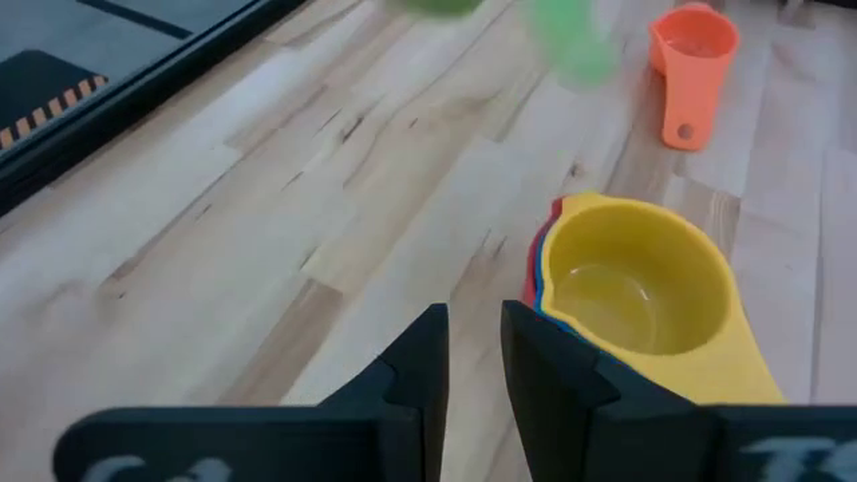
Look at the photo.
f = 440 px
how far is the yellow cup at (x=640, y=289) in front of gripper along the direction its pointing 94 millimeters or so.
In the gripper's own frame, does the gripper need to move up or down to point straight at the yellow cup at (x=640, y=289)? The gripper should go down.
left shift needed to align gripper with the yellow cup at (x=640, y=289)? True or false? False.
